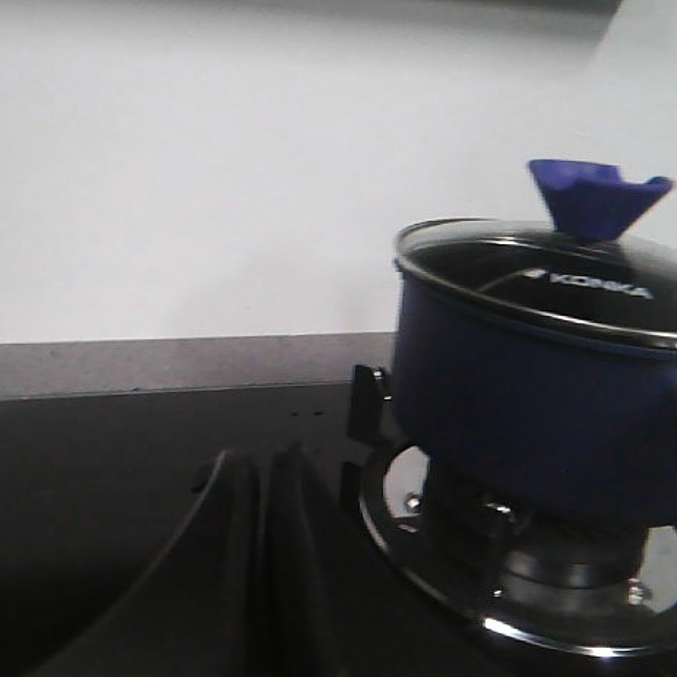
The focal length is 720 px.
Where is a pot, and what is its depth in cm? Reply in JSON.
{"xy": [562, 363], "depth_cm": 27.0}
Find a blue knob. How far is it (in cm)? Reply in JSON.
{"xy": [591, 202], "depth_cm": 30.5}
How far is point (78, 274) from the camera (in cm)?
54.4
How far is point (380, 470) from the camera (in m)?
0.41
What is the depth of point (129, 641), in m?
0.06
